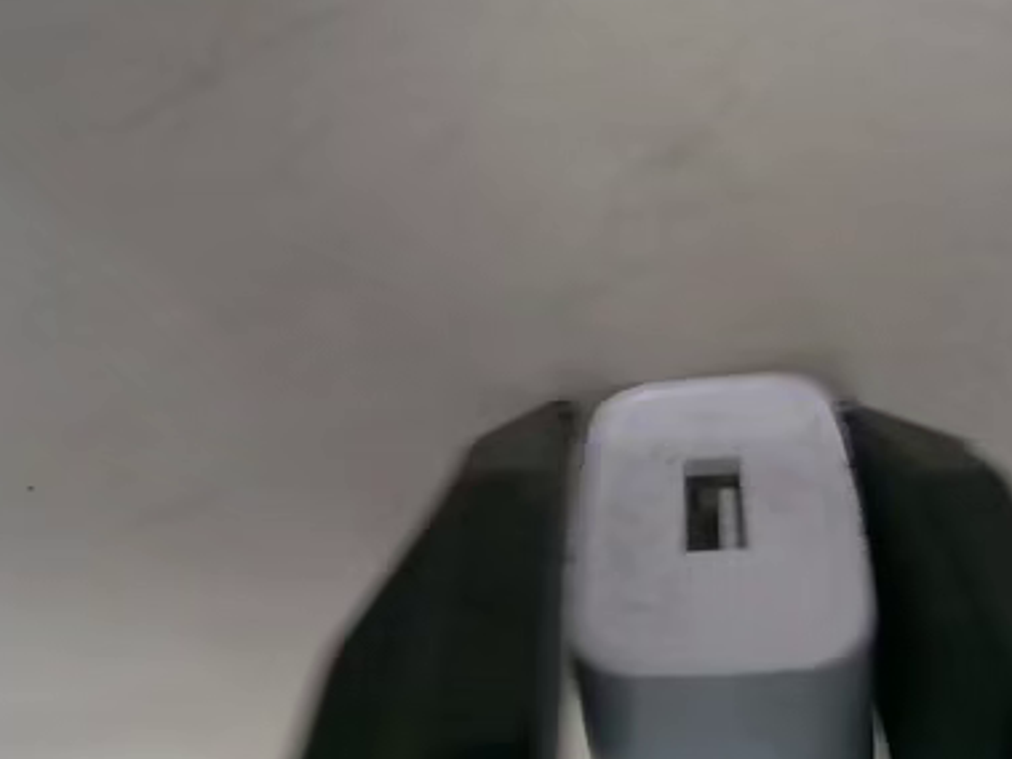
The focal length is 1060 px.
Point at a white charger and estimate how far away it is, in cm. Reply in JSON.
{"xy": [716, 583], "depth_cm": 8.2}
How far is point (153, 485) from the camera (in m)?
0.108
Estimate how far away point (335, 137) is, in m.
0.093
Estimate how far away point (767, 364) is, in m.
0.103
